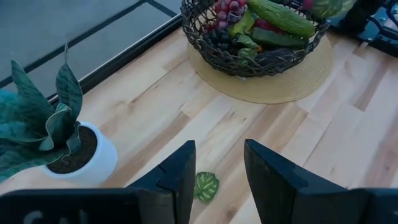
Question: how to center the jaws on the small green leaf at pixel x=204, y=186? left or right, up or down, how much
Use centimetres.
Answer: To face the small green leaf at pixel x=204, y=186 head-on, the hand should translate 0.5 centimeters left and 17.7 centimeters down.

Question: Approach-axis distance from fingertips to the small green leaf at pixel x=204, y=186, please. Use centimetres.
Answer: The forward distance from the fingertips along the tool axis to the small green leaf at pixel x=204, y=186 is 18.3 centimeters.

